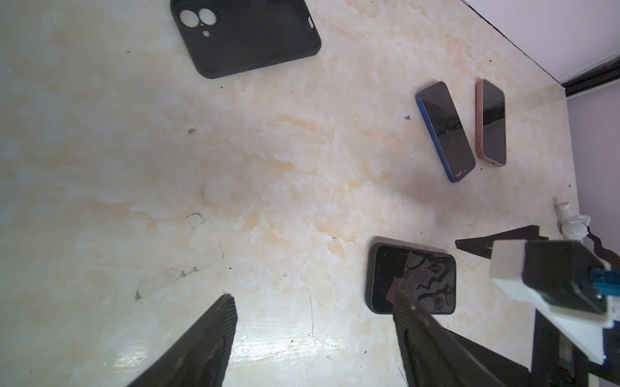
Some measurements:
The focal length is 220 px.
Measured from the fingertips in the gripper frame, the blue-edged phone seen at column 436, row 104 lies 19.6 cm right, 4.1 cm up and 29.3 cm forward.
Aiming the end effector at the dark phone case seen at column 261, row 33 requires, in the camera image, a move up.
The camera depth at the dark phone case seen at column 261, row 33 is 24.2 cm.
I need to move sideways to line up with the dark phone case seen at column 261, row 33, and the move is 5.4 cm left.
